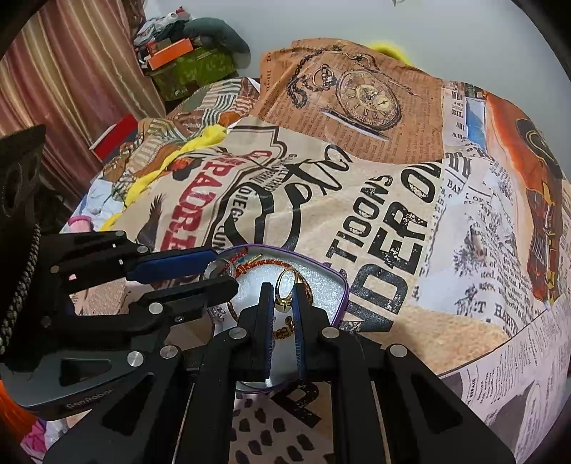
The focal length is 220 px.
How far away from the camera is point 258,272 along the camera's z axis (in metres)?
0.15

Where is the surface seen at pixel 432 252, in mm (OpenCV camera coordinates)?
(119, 16, 150)

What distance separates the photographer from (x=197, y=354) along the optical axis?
0.07 m

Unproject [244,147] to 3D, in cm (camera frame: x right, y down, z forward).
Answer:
(-6.9, -14.6, 35.5)

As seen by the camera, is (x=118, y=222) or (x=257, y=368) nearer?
(x=257, y=368)

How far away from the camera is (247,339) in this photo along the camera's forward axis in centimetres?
7.5

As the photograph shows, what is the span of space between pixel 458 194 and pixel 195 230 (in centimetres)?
27.2

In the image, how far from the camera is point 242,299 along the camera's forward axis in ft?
0.48

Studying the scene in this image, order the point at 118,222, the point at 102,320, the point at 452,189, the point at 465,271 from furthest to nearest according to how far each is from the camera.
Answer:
the point at 118,222, the point at 452,189, the point at 465,271, the point at 102,320

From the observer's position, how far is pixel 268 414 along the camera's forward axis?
10.2 centimetres

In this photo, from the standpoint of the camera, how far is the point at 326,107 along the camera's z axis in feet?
1.07

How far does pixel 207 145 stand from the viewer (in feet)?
1.29

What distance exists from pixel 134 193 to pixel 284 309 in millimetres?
370

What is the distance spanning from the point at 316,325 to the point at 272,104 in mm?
378

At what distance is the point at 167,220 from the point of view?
0.683 feet

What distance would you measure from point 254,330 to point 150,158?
2.379 ft

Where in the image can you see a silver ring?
[217, 268]

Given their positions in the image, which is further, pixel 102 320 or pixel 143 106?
pixel 143 106
